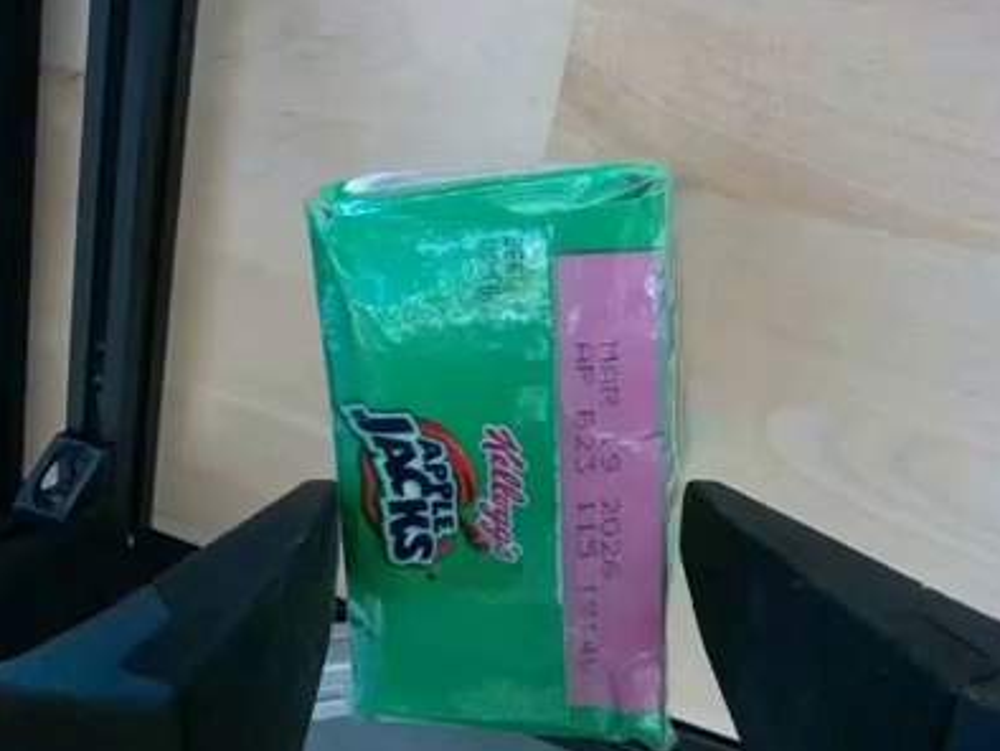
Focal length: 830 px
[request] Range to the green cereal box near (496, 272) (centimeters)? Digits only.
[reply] 9.6
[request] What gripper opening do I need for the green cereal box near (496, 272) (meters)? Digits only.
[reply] 0.042
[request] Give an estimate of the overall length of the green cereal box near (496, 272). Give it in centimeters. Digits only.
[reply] 7.1
